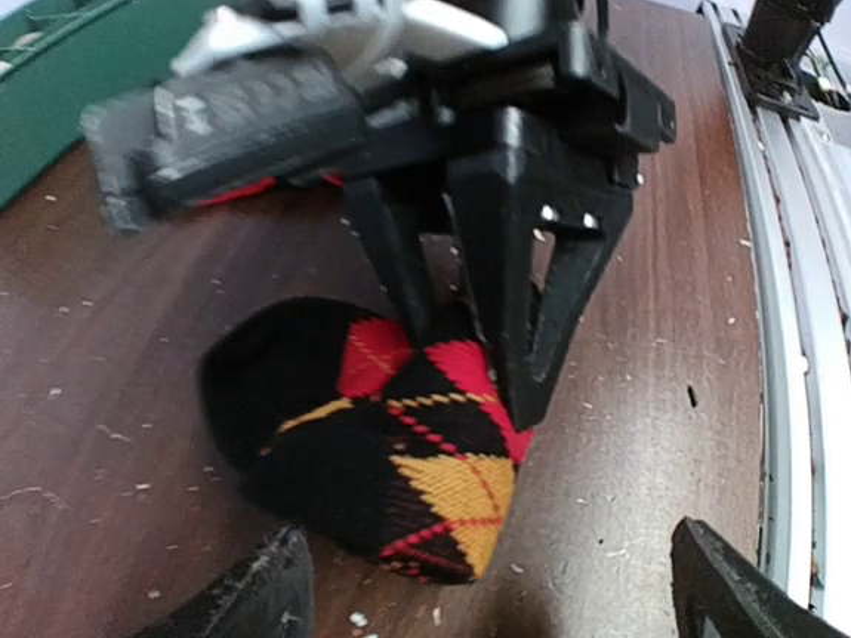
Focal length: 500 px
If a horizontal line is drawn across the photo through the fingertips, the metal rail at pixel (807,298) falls above it.
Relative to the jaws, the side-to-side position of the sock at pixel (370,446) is 3 cm to the left.
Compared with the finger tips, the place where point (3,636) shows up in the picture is lower.
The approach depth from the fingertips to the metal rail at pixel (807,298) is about 14 cm.
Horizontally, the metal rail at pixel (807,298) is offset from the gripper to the right.
